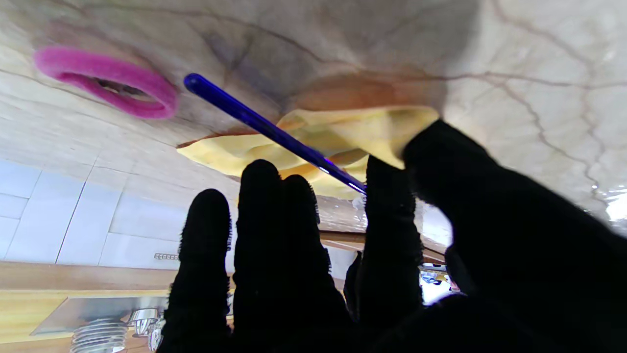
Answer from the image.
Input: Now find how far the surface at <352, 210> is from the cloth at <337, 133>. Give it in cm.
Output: 17.0 centimeters
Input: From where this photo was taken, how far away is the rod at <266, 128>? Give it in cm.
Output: 10.3 centimeters
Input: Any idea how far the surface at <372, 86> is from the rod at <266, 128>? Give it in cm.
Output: 4.2 centimeters
